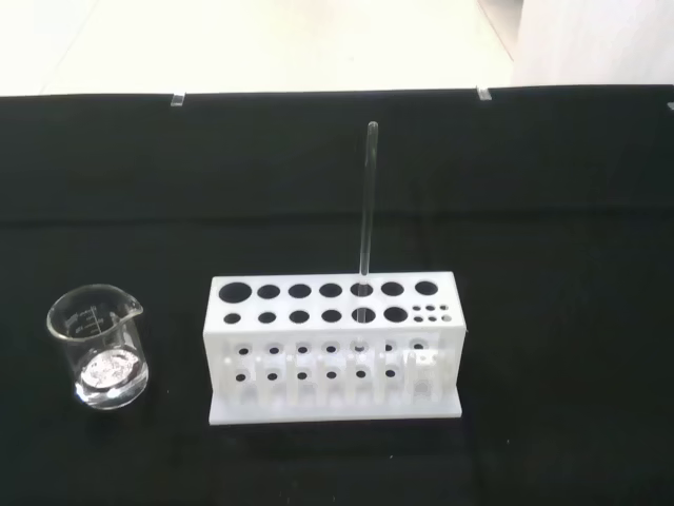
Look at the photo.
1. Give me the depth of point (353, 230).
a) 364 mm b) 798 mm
b)
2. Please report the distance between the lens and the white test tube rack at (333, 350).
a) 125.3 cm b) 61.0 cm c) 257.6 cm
b)
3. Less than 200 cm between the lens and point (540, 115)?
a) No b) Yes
b)
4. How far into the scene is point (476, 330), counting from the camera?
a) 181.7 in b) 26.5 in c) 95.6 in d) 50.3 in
b)
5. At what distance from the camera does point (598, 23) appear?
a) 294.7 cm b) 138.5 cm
b)
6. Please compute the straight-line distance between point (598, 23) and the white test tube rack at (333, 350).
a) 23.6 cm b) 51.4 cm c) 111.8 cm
c)
